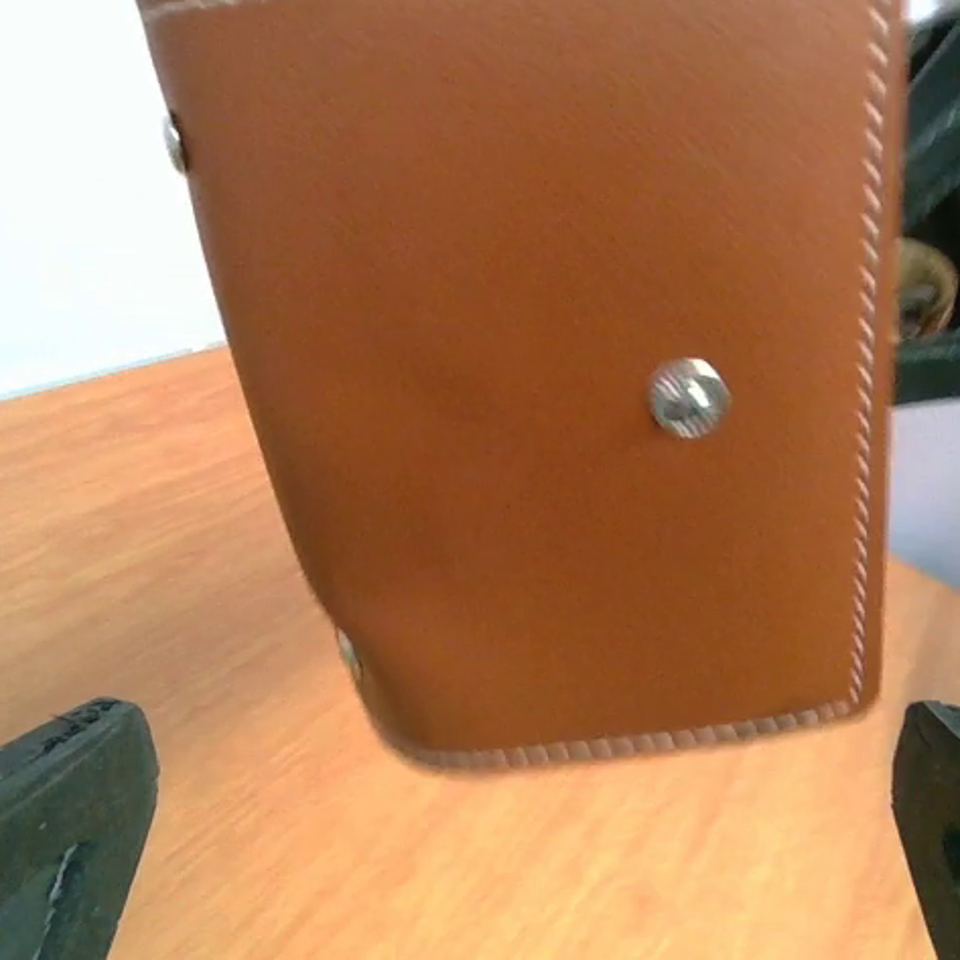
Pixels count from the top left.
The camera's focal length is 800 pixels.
(1) how far is the card holder located at 551,248 away from the gripper tips
Give it in cm.
Solution: 5.8 cm
